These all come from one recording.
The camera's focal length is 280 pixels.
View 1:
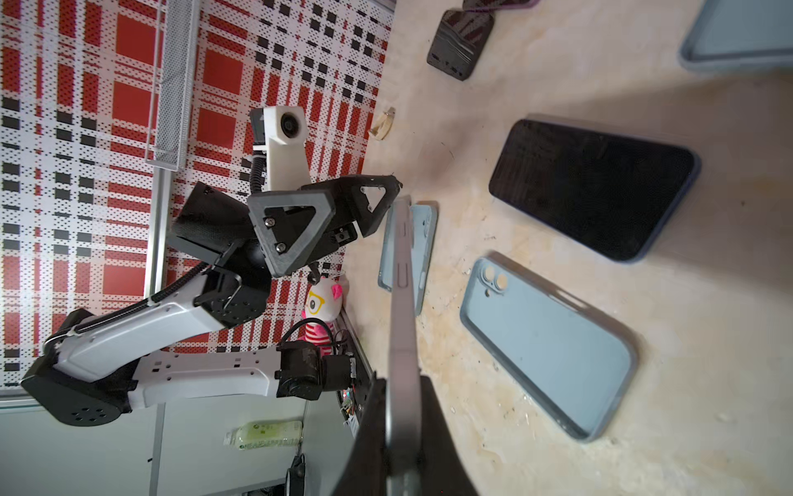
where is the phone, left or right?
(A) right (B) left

(A) right

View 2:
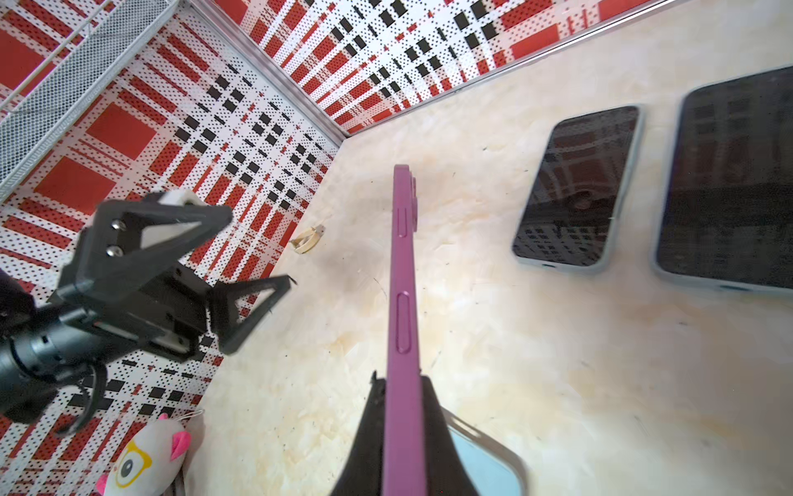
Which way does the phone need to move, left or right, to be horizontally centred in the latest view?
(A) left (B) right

(A) left

